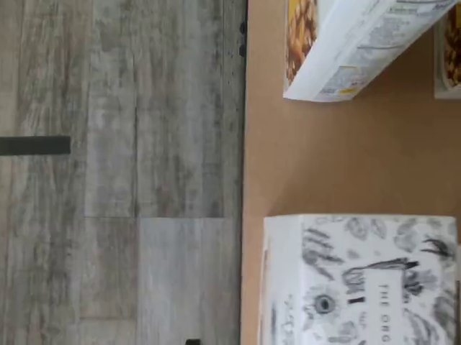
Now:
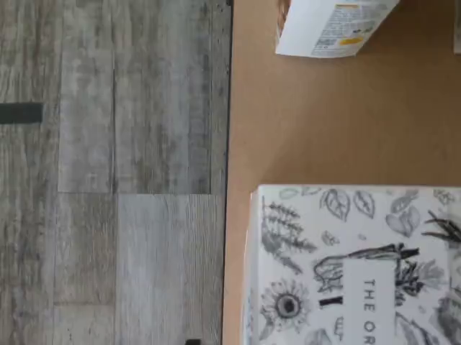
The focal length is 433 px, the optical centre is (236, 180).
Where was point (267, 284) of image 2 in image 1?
[308, 288]
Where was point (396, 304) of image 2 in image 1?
[404, 302]
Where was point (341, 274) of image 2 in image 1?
[362, 281]
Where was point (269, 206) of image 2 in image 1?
[308, 230]
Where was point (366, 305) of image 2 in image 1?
[382, 303]
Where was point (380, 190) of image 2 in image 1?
[389, 218]
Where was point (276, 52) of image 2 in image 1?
[284, 96]
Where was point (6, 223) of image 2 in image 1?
[36, 245]
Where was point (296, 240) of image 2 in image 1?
[328, 255]
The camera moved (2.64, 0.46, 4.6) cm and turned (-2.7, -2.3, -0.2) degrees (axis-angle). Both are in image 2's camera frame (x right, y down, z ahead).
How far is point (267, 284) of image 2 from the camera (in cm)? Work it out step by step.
In image 1: (308, 288)
Lens distortion: small
With the camera's turn undone = (308, 288) rotated by (2.7, 2.3, 0.2) degrees = (325, 268)
Parallax in x = 325 − 267 = 58 px
Pixels from centre = 325 − 236 = 89 px
Depth = (focal length × move right − pixels from centre × move ahead) / parallax = (433 × 2.64 − 89 × 4.6) / 58 = (1143.12 − 409.4) / 58 = 733.72 / 58 = 12.7 cm
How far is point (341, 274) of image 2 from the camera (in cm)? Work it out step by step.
In image 1: (362, 281)
Lens distortion: small
With the camera's turn undone = (362, 281) rotated by (2.7, 2.3, 0.2) degrees = (379, 261)
Parallax in x = 379 − 341 = 38 px
Pixels from centre = 379 − 236 = 143 px
Depth = (focal length × move right − pixels from centre × move ahead) / parallax = (433 × 2.64 − 143 × 4.6) / 38 = (1143.12 − 657.8) / 38 = 485.32 / 38 = 12.8 cm
